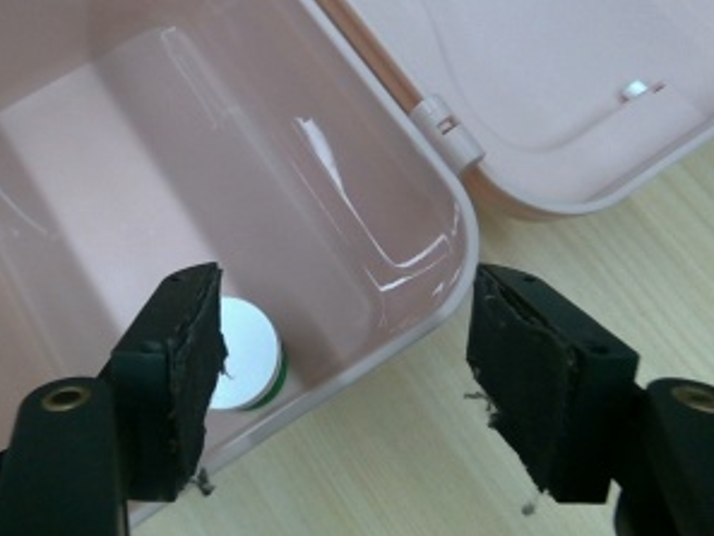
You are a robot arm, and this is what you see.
Camera distance of the box at (34, 222)? Answer: 24.3 centimeters.
What is the distance between the camera and the surface at (244, 234)? Answer: 25.1 centimeters.
Report the depth value at the bottle at (251, 356). Answer: 18.3 centimeters.
Distance of the box at (34, 222) relative to the surface at (222, 525)? Answer: 17.0 centimeters.
Estimate depth: the surface at (256, 150). Answer: 26.2 centimeters.
